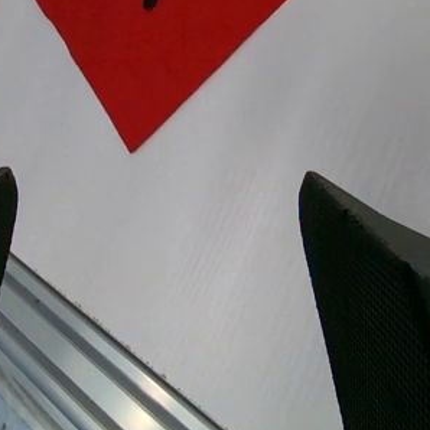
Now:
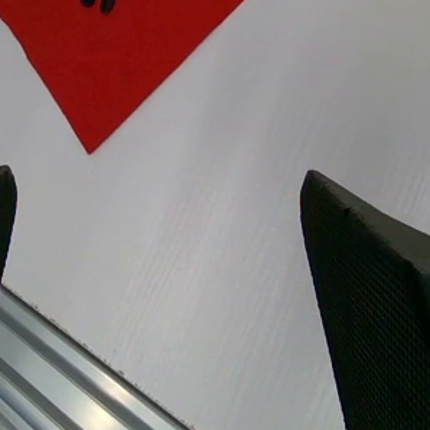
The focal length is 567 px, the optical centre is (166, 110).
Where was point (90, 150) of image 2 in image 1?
[132, 149]
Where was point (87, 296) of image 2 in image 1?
[129, 297]
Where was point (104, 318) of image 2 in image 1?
[146, 319]
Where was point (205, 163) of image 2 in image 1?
[250, 164]
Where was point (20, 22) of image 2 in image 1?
[65, 20]
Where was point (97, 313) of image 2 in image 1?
[139, 315]
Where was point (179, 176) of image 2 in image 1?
[223, 177]
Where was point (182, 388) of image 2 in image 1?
[225, 395]
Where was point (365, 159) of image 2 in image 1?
[420, 162]
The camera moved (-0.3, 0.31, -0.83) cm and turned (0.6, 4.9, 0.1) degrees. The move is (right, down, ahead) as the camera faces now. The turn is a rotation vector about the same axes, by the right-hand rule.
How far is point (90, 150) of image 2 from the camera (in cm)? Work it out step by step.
In image 1: (132, 149)
Lens distortion: small
With the camera's turn undone = (132, 149) rotated by (-0.6, -4.9, -0.1) degrees = (83, 155)
Parallax in x = 83 - 90 = -7 px, too small to triangulate
Estimated depth ≈ 39.5 cm
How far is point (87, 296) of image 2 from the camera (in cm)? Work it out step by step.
In image 1: (129, 297)
Lens distortion: small
With the camera's turn undone = (129, 297) rotated by (-0.6, -4.9, -0.1) degrees = (80, 305)
Parallax in y = 305 - 296 = 9 px, too small to triangulate
Estimated depth ≈ 37.4 cm
